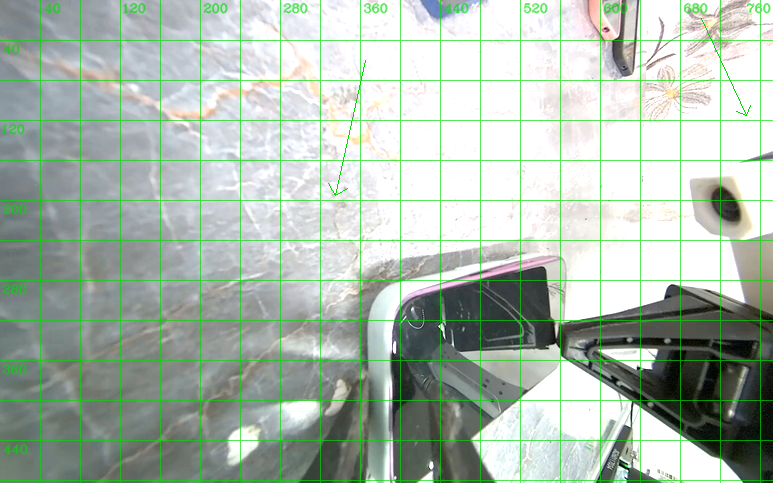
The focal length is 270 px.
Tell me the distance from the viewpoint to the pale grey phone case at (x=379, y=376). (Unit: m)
0.091
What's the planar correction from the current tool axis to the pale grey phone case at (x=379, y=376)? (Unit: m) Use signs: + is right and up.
(-0.005, 0.008)
